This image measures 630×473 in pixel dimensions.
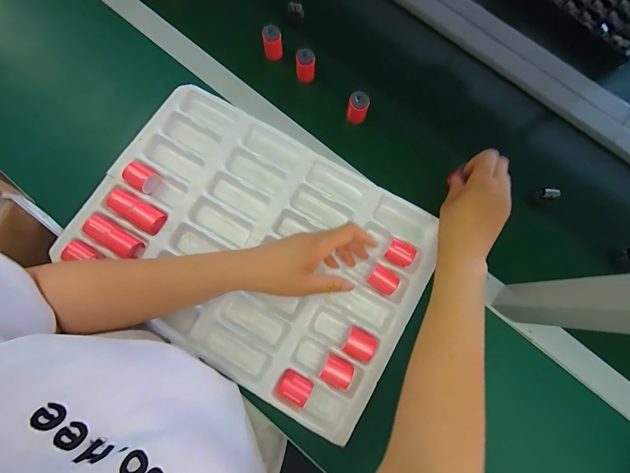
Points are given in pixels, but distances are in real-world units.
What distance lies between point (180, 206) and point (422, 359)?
360 mm

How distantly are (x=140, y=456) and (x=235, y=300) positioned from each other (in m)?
0.213

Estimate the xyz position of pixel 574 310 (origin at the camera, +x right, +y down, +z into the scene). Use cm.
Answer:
(25.4, 7.2, 29.3)

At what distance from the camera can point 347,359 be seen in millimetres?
380

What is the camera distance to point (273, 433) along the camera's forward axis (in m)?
0.406

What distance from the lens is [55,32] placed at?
53.9 centimetres

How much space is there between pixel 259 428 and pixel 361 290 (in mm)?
230

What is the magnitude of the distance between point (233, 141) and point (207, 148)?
4.1 centimetres

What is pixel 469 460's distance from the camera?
0.254 metres

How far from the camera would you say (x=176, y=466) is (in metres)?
0.202

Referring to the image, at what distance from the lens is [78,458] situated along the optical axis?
0.573ft

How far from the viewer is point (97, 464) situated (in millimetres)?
177

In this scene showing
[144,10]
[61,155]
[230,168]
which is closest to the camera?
[230,168]

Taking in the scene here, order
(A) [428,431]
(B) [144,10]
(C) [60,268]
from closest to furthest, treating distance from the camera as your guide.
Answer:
(A) [428,431], (C) [60,268], (B) [144,10]

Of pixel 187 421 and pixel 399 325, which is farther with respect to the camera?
pixel 399 325

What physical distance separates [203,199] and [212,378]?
231 mm

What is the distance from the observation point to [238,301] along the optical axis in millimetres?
399

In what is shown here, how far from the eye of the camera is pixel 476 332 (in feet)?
1.039

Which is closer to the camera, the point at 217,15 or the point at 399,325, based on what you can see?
the point at 399,325

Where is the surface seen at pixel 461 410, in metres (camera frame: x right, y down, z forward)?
(0.137, 0.162, 0.280)

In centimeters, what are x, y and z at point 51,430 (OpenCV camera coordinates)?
(-15.3, 11.2, 17.4)

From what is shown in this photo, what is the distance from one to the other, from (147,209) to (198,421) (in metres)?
0.283

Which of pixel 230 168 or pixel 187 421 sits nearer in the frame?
pixel 187 421
